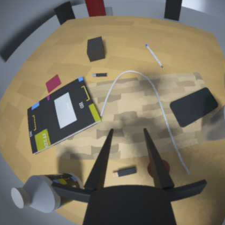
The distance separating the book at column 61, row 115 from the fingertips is 191 mm.
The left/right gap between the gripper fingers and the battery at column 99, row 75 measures 82 mm to the left.
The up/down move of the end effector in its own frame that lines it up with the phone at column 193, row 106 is 10 mm up.
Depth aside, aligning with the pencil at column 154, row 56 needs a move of 88 mm to the right and 143 mm up.
